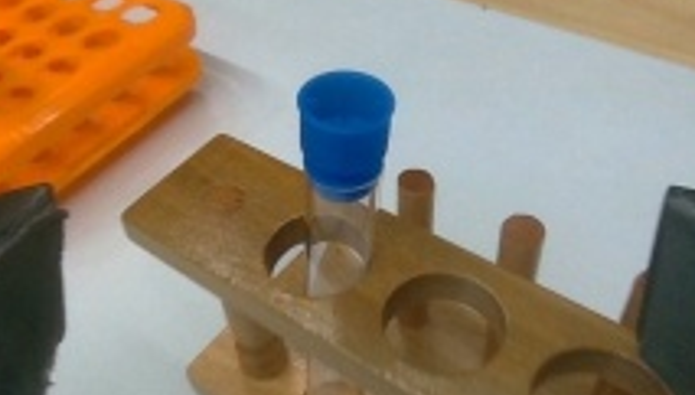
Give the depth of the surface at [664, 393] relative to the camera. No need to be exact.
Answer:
12 centimetres.
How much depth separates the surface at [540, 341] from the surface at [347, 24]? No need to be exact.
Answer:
23 centimetres.
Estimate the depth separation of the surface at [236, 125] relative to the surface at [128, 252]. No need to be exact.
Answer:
5 centimetres.
